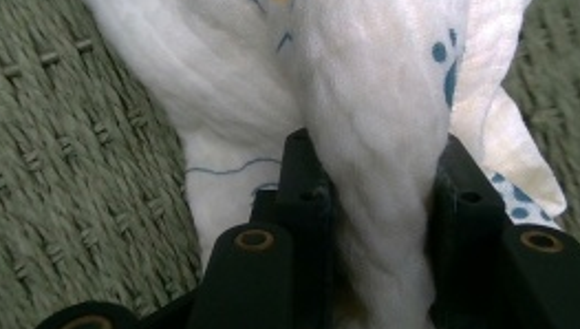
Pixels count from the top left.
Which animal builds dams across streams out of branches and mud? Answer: Beavers build dams from branches and mud.
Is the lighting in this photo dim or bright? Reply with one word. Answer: Dim
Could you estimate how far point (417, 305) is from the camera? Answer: roughly 8.6 cm
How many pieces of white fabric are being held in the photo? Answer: Just one
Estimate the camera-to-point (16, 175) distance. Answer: roughly 14.0 cm
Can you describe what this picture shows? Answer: A black robotic gripper is holding a bunched-up white cloth with blue markings above a greenish-grey woven surface.
